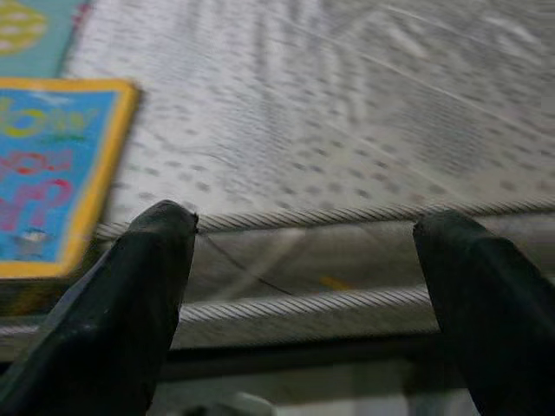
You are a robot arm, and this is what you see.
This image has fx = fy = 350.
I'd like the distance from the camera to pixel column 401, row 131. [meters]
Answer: 0.297
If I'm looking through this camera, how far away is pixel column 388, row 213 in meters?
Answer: 0.251
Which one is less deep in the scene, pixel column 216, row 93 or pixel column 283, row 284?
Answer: pixel column 283, row 284
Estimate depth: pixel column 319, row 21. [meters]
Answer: 0.391
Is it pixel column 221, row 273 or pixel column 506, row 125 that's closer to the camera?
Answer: pixel column 221, row 273
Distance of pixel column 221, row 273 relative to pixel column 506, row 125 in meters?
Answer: 0.269
